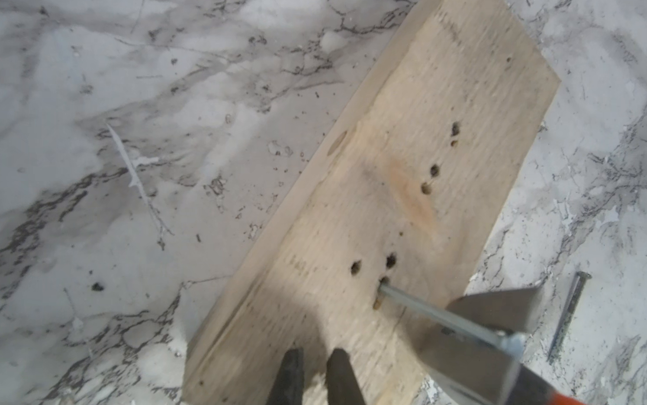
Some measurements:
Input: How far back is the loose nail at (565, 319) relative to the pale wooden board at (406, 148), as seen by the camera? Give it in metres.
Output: 0.106 metres
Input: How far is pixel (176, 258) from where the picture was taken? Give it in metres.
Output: 0.118 metres
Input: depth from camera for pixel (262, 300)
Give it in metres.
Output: 0.086 metres
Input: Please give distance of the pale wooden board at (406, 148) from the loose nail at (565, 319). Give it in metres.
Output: 0.199 metres
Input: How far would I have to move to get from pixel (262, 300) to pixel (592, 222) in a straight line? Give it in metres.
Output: 0.260 metres
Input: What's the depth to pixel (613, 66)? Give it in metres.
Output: 0.238 metres
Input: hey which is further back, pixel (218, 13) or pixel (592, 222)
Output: pixel (592, 222)
